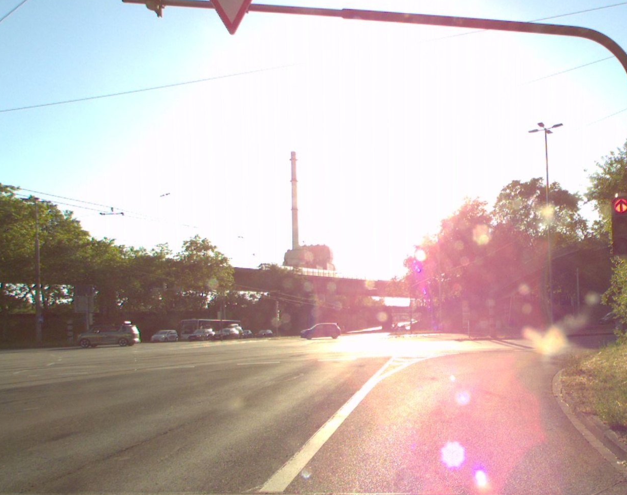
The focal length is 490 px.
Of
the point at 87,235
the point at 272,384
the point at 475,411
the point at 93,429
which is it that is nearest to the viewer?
the point at 475,411

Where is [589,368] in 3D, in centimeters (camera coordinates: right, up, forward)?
(648, -275, 1024)

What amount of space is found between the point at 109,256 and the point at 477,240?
2008 inches

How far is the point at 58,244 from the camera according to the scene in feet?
218

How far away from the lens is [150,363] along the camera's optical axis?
856 inches

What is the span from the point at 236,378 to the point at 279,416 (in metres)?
6.29

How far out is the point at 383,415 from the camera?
7.27 meters

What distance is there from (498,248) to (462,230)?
21.9ft

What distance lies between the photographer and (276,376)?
14.2m

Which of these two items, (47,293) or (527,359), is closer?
(527,359)

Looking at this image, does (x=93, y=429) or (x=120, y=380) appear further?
(x=120, y=380)

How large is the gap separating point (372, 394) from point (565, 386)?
388 centimetres

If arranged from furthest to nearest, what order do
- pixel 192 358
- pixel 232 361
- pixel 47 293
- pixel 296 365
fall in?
1. pixel 47 293
2. pixel 192 358
3. pixel 232 361
4. pixel 296 365

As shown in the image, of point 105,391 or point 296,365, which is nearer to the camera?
point 105,391

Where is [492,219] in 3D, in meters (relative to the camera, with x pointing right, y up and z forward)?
(28.76, 4.70, 75.38)

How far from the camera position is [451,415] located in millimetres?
7044

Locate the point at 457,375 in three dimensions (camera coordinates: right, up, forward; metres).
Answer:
(3.80, -3.29, 12.22)

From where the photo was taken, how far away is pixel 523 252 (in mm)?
72041

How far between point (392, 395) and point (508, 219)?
67.0 metres

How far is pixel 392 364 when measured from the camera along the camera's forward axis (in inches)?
624

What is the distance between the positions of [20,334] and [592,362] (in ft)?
257

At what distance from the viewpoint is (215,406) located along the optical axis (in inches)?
372

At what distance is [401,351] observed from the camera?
22.2 meters
